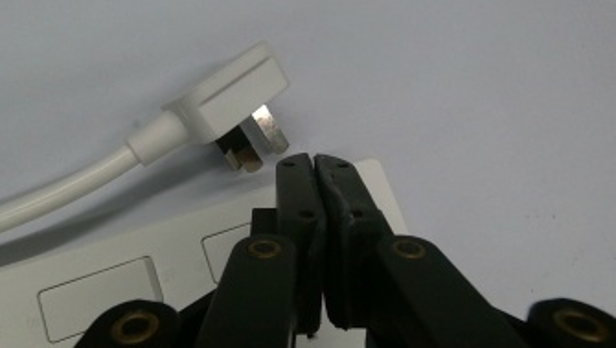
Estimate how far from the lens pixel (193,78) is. Somewhere near 15.2 centimeters.
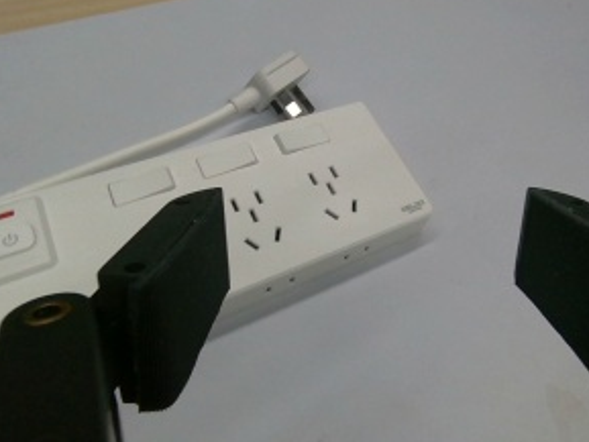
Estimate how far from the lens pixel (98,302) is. Somewhere near 7.7 centimeters.
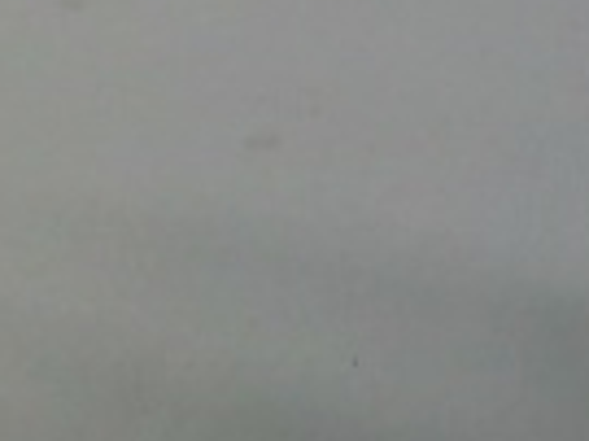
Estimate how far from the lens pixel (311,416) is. Somewhere near 14.2 centimeters.
